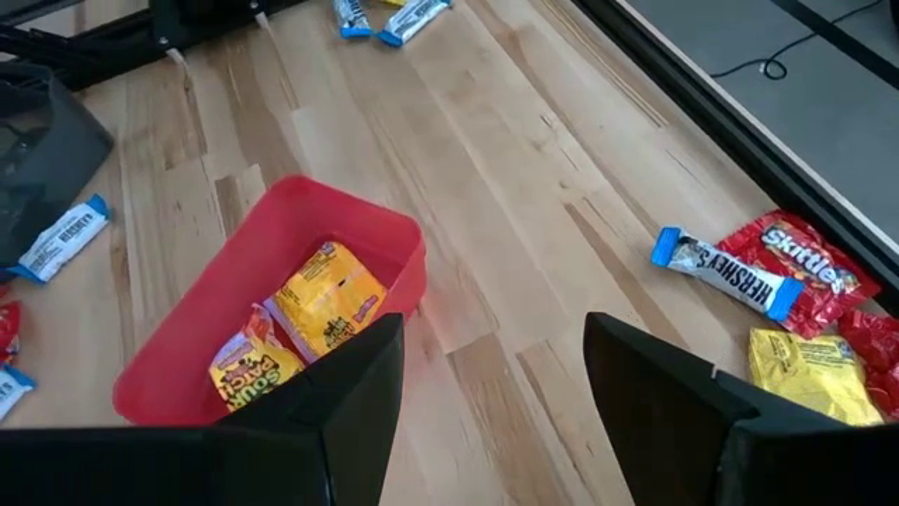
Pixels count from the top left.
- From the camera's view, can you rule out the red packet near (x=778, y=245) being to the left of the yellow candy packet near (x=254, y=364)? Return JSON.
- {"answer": "yes"}
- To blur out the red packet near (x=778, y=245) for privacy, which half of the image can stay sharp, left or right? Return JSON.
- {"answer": "left"}
